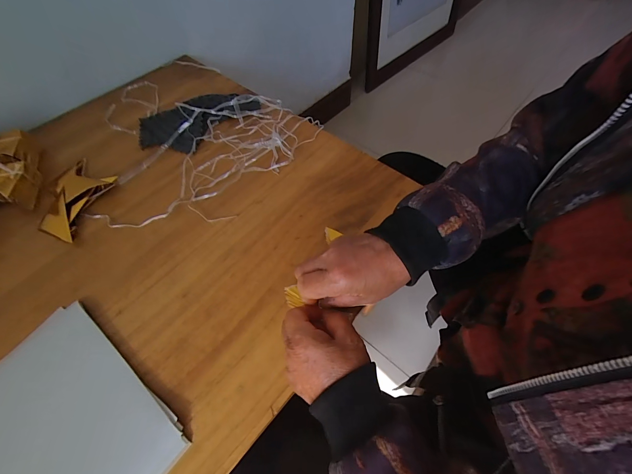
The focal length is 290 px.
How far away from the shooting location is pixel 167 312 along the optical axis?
345 millimetres

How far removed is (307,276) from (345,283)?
1.54 inches

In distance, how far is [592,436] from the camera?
136mm

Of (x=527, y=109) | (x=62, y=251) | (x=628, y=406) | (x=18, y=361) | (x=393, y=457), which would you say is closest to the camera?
(x=628, y=406)

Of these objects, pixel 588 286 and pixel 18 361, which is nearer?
pixel 588 286

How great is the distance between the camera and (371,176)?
44.5 centimetres

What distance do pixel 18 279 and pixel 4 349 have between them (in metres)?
0.085

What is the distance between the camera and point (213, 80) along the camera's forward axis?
23.18 inches

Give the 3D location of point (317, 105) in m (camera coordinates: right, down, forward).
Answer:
(0.005, -0.512, 1.120)

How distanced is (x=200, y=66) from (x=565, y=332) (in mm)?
727

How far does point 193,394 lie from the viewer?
0.981ft

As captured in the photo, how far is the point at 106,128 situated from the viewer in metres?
0.516

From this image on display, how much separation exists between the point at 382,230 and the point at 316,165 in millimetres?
216

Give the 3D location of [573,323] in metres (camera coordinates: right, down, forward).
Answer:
(0.158, 0.053, 0.176)

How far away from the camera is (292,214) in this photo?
41.4cm

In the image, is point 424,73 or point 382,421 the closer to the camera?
point 382,421

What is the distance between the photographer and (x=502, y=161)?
0.900ft

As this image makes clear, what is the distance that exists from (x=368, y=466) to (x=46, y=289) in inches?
16.31

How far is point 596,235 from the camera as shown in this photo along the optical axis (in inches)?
7.53

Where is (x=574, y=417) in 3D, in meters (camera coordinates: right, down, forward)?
(0.130, 0.091, 0.144)

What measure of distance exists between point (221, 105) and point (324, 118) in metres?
0.771

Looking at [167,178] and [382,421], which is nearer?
[382,421]

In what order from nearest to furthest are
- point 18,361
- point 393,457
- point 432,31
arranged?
point 393,457 < point 18,361 < point 432,31
